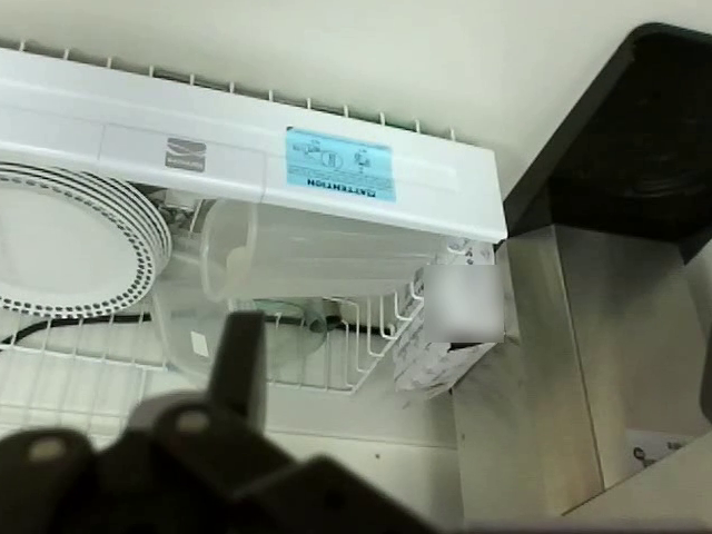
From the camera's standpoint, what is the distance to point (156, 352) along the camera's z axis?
3.375 feet

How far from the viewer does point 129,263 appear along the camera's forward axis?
88.3 cm

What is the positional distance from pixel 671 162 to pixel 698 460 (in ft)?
1.16

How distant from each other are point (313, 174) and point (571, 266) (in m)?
0.32

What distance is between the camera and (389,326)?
1.01 m

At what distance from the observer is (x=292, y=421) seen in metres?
1.04

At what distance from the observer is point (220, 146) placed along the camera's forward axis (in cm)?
63.9

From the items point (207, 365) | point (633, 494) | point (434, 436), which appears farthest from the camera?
point (434, 436)

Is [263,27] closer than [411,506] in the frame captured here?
Yes

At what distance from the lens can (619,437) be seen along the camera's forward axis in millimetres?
747

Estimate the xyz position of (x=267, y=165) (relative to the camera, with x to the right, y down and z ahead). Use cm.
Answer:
(-7.1, -8.1, 64.4)

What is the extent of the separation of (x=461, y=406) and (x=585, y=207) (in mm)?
267

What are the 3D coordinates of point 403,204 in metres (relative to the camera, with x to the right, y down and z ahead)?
(0.038, -0.052, 0.673)

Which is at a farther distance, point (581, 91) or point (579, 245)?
point (579, 245)

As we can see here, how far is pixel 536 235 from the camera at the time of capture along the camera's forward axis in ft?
2.83

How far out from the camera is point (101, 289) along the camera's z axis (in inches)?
36.37

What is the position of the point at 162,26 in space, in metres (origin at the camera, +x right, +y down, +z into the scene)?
(-0.155, -0.194, 0.647)

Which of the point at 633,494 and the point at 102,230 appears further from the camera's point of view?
the point at 102,230

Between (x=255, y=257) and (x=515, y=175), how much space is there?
27.4 centimetres

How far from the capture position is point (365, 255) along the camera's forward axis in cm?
79.5

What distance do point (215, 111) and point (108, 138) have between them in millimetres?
91

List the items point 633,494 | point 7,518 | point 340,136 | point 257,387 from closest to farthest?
1. point 7,518
2. point 257,387
3. point 633,494
4. point 340,136

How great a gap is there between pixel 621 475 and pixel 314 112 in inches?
16.25
